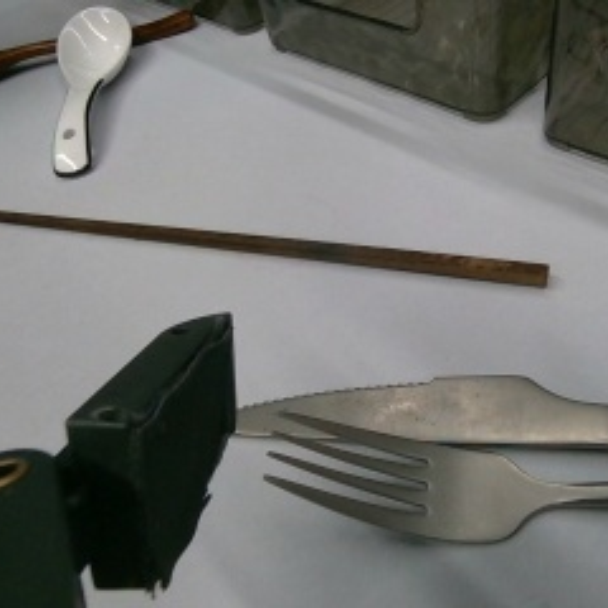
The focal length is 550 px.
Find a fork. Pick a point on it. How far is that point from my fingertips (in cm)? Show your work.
Where the fingertips would meet: at (418, 336), depth ≈ 11.2 cm
Fork: at (469, 500), depth ≈ 13.2 cm
Ahead = object depth - fingertip depth = 13.2 - 11.2 = 2.0 cm
Right of the fingertips ≈ 1.4 cm
Down from the fingertips ≈ 4.1 cm
Straight-line distance = sqrt(ahead^2 + right^2 + down^2) = sqrt(2.0^2 + 1.4^2 + 4.1^2) = 4.8 cm
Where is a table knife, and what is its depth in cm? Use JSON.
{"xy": [469, 411], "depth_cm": 14.7}
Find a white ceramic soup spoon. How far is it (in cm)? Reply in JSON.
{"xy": [97, 34], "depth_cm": 30.6}
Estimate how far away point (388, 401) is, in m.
0.153
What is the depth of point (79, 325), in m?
0.190
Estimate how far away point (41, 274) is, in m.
0.211
